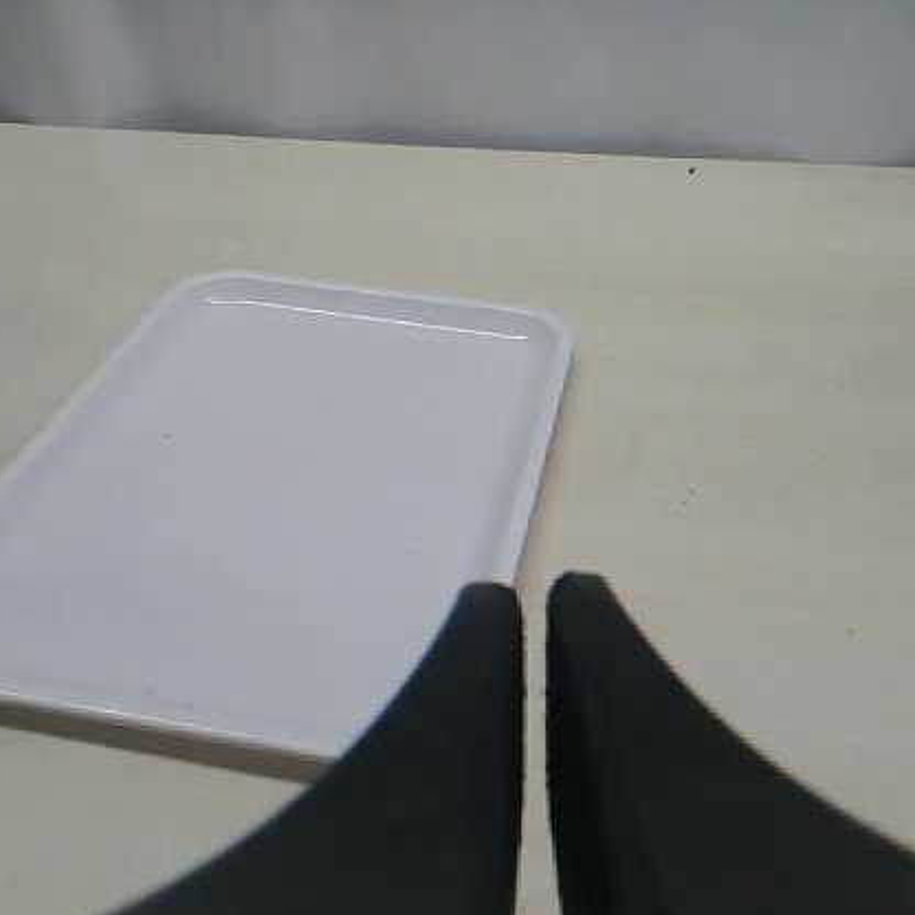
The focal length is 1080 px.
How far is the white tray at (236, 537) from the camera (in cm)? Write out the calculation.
True size ≈ 19.6 cm
Edges: (14, 463), (519, 550)
Size in the image = √((519 - 14)² + (550 - 463)²) = 512 px
Distance from the camera = focal length × true size / size in the image = 1080 × 19.6 / 512 = 41.3 cm
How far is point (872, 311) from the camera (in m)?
0.539
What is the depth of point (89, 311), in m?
0.521
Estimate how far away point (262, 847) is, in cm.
6.5
